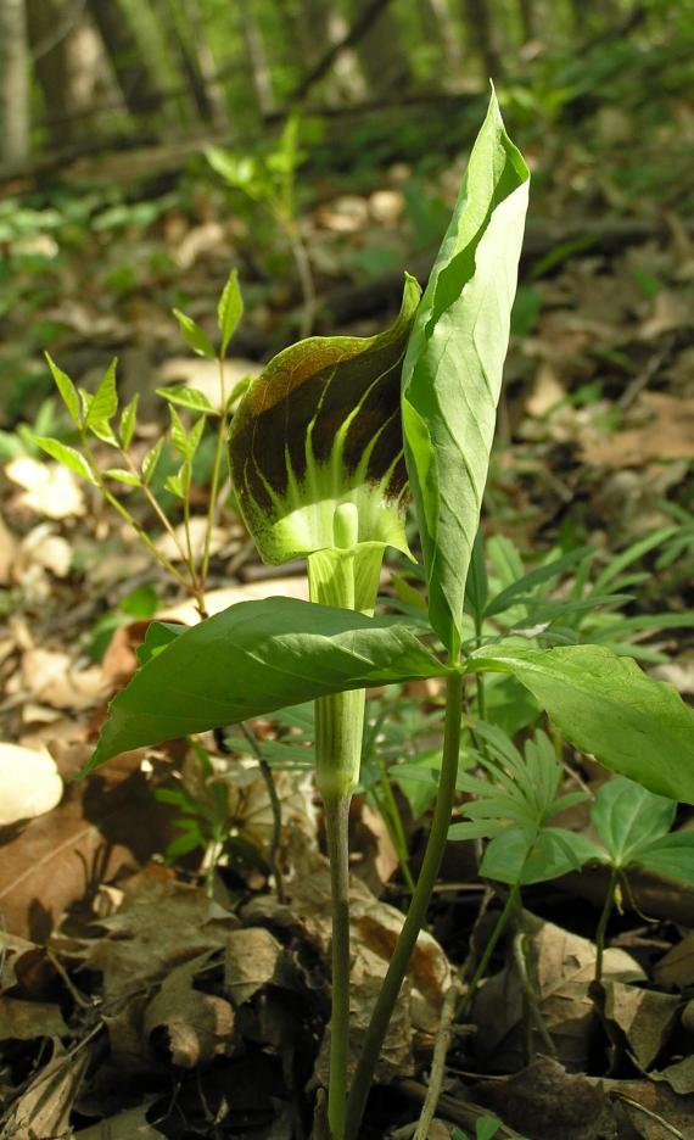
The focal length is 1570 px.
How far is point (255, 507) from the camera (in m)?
0.398
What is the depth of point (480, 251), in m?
0.342
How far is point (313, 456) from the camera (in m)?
0.399
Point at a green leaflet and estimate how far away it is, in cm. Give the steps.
Location: (460, 365)
Edge pixels: (446, 643), (494, 98)
Apparent size = √((494 − 446)² + (643 − 98)²) = 547 px
True size ≈ 12.1 cm
Depth = focal length × true size ÷ apparent size = 1570 × 12.1 ÷ 547 = 34.7 cm
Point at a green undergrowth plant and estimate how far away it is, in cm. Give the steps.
Location: (179, 445)
Edge pixels: (174, 311), (199, 613)
Apparent size = √((199 − 174)² + (613 − 311)²) = 303 px
True size ≈ 9.3 cm
Depth = focal length × true size ÷ apparent size = 1570 × 9.3 ÷ 303 = 48.2 cm
